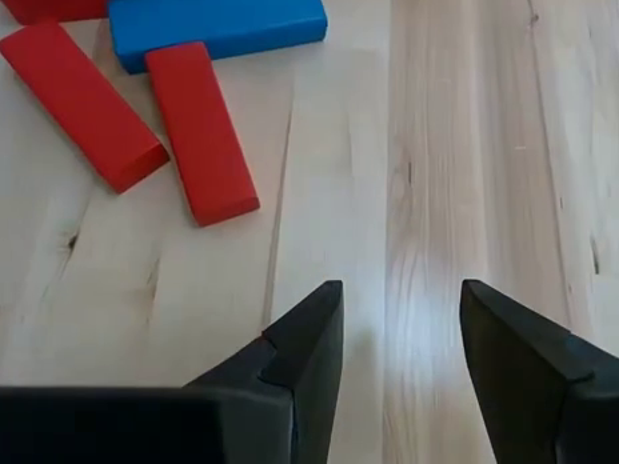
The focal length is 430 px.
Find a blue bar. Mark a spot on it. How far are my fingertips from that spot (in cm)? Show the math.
Where the fingertips would meet: at (402, 300), depth ≈ 10.9 cm
Blue bar: at (220, 22), depth ≈ 18.5 cm
Ahead = object depth - fingertip depth = 18.5 - 10.9 = 7.6 cm
Right of the fingertips ≈ -7.1 cm
Down from the fingertips ≈ -10.7 cm
Straight-line distance = √(ahead² + right² + down²) = √(7.6² + (-7.1)² + (-10.7)²) = 14.9 cm
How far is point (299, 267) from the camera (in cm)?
17.1
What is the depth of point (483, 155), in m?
0.198
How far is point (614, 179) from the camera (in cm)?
20.3
